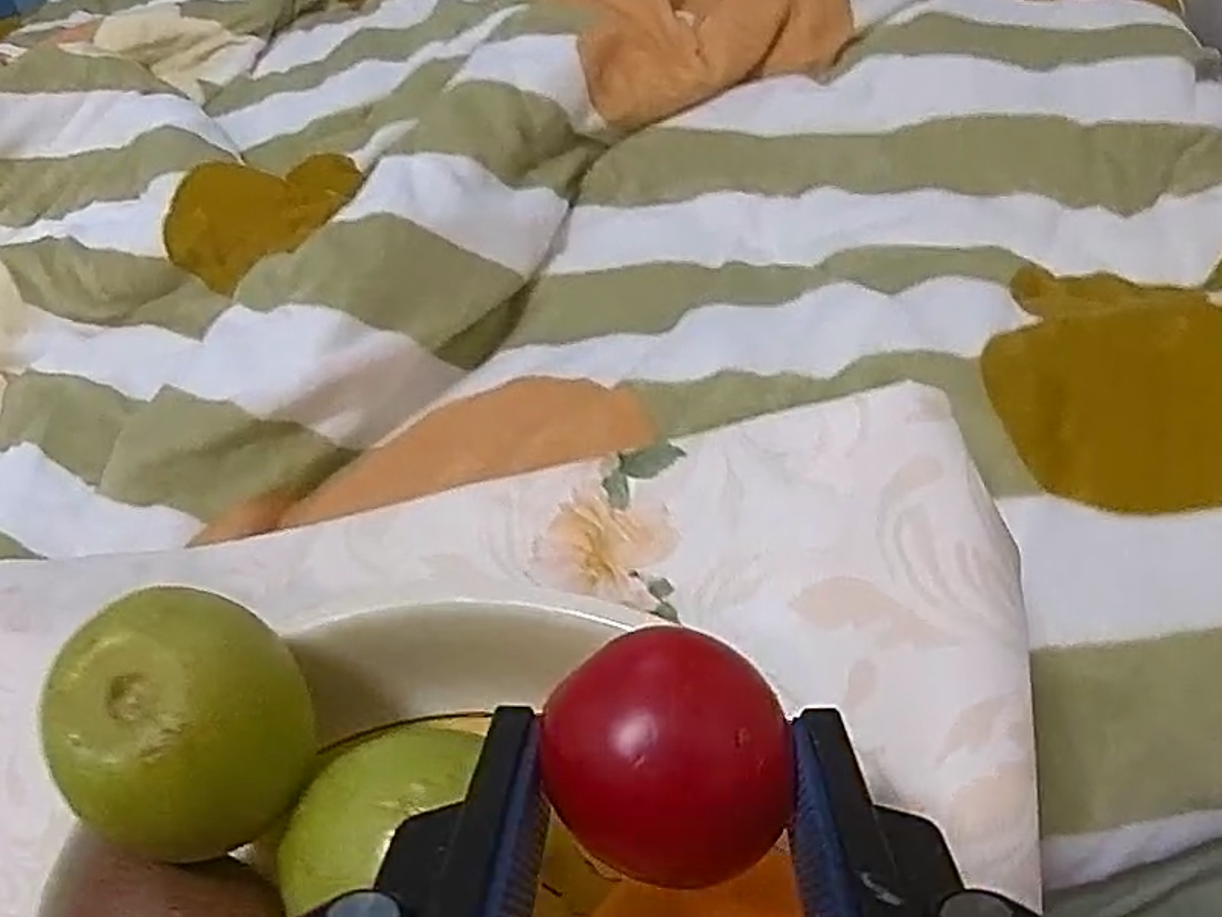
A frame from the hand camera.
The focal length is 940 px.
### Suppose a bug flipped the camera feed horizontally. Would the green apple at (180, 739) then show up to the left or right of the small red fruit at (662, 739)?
Right.

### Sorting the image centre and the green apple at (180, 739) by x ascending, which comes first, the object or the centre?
The object.

